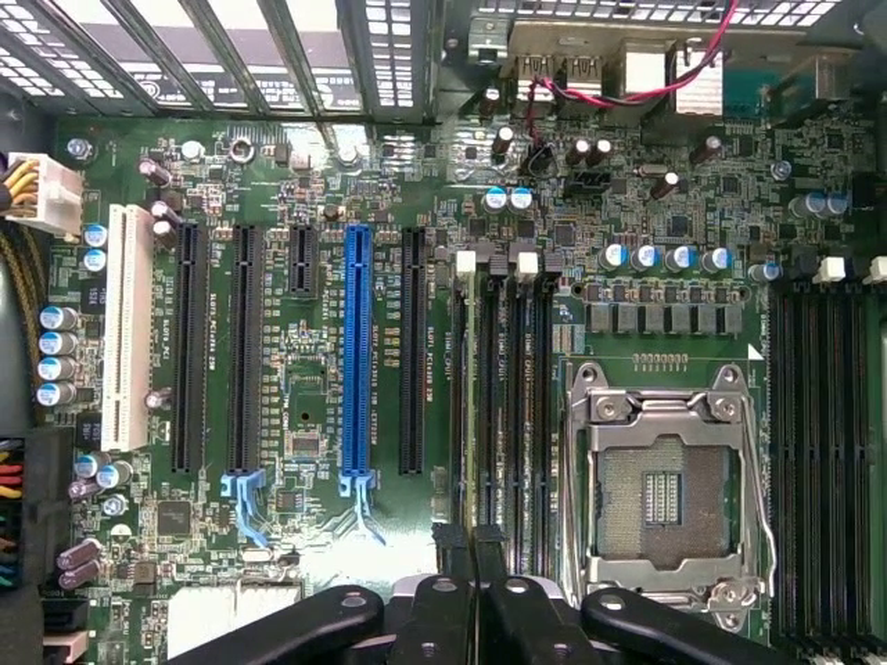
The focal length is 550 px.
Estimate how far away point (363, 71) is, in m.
0.175
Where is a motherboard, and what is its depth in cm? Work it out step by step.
Pixel: (349, 349)
Edge pixels: (59, 392), (772, 380)
Apparent span = √((772 − 59)² + (392 − 380)²) = 713 px
Real span ≈ 27.0 cm
Depth = focal length × real span / apparent span = 550 × 27.0 / 713 = 20.8 cm
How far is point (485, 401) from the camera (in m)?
0.207
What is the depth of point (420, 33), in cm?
15.3
